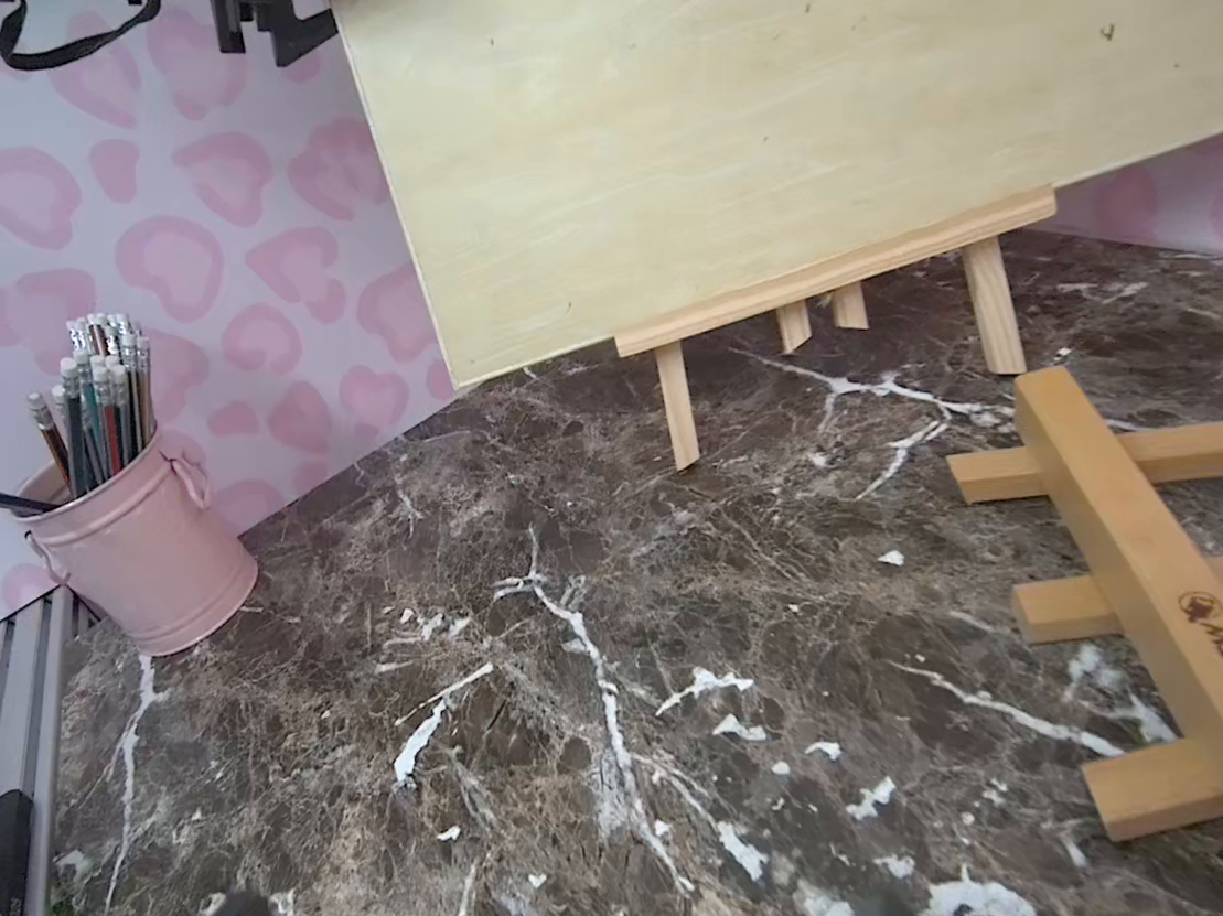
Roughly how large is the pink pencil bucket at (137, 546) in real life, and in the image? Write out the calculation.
Physical span: about 11.1 cm
Edges: (101, 485), (203, 638)
Span in pixels = sqrt((203 - 101)^2 + (638 - 485)^2) = 184 px
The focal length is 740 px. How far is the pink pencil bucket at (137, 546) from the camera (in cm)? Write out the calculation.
Distance = focal length * physical span / span in pixels = 740 * 11.1 / 184 = 44.6 cm
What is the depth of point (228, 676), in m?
0.444
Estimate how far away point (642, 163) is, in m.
0.389
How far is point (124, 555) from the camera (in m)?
0.441
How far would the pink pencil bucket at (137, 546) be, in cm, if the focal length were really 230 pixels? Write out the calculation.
Distance = focal length * physical span / span in pixels = 230 * 11.1 / 184 = 13.9 cm
